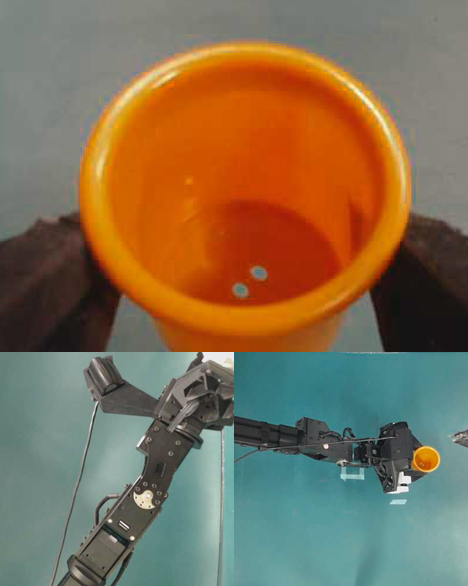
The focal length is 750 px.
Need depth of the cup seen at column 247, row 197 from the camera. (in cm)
approx. 15.9 cm
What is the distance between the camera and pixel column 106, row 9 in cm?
approx. 21.1 cm
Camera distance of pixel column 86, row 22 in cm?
approx. 21.0 cm
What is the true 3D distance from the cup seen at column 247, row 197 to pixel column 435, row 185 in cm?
approx. 5.7 cm
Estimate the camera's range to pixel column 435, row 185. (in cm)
approx. 18.9 cm
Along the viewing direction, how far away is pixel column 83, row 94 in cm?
approx. 20.2 cm
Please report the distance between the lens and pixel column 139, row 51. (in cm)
approx. 20.6 cm
